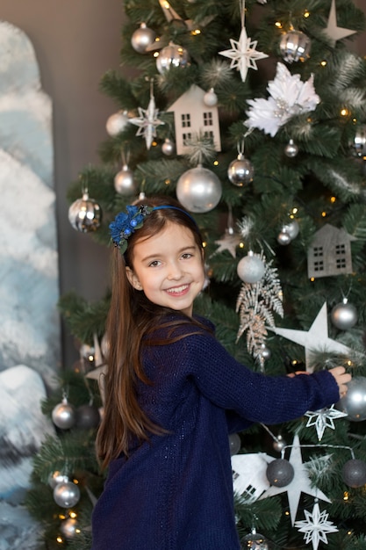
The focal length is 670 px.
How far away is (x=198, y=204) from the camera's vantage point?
1579mm

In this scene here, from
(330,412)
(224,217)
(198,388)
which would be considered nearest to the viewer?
(198,388)

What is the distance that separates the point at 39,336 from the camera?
213cm

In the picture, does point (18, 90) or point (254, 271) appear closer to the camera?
point (254, 271)

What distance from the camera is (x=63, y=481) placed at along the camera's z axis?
5.76 ft

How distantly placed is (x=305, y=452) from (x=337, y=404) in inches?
7.7

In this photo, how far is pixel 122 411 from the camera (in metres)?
1.28

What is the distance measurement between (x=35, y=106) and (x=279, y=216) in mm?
982

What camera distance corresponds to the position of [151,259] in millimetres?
1311

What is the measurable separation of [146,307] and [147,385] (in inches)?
7.1

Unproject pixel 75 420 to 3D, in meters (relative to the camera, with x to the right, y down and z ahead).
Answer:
(-0.30, 0.40, 1.85)

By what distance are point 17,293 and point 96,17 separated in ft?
3.09

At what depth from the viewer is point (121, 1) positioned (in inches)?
87.0

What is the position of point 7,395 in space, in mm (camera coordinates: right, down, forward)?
(-543, 373, 2084)

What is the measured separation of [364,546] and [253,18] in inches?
56.5

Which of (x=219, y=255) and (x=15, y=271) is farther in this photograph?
(x=15, y=271)

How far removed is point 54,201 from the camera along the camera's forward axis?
214cm

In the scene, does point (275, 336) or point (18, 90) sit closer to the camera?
point (275, 336)

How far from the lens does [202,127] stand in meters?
1.67

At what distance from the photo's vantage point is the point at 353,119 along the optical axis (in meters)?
1.57

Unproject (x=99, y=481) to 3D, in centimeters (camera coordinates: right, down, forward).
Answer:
(-23, 57, 185)

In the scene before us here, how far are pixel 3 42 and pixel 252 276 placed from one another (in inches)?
46.4

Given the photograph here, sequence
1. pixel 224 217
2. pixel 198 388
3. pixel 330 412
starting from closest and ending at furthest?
pixel 198 388
pixel 330 412
pixel 224 217
